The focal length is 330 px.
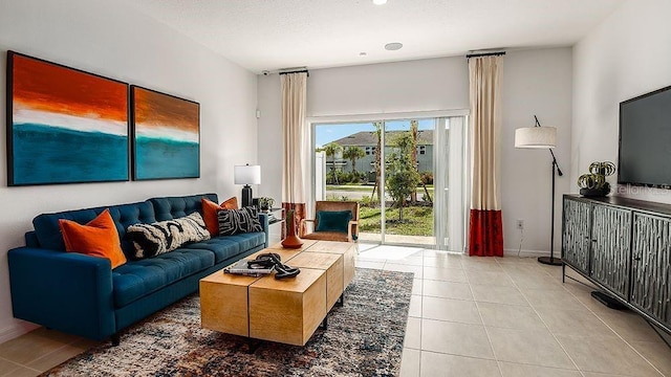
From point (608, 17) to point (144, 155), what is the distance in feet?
17.5

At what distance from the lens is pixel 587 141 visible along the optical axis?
162 inches

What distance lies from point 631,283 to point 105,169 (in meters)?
4.56

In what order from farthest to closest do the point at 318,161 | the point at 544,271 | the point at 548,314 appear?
the point at 318,161
the point at 544,271
the point at 548,314

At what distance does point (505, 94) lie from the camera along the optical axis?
473cm

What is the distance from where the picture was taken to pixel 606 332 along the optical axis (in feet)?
8.34

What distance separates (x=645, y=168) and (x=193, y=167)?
4.80 metres

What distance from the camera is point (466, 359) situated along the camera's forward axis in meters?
2.19

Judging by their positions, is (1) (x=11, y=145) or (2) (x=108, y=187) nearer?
(1) (x=11, y=145)

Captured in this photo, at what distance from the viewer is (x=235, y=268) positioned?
8.12ft

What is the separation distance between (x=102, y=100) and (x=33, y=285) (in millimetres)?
1681

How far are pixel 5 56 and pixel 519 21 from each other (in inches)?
189

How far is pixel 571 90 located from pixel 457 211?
226 centimetres

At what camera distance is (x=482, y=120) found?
470cm

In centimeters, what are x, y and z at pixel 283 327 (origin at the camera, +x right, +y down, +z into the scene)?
(-34, 90, 212)

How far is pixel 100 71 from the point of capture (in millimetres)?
3074

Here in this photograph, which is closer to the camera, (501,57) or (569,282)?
(569,282)

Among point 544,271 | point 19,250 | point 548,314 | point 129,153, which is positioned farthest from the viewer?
point 544,271

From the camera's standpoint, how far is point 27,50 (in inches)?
99.3

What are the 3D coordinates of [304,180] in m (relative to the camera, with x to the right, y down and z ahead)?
(-0.53, -0.13, 5.58)

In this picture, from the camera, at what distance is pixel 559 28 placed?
12.9ft

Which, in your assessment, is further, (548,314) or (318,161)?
(318,161)

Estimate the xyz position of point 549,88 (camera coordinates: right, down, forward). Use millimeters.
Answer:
(3014, -1407, 4594)
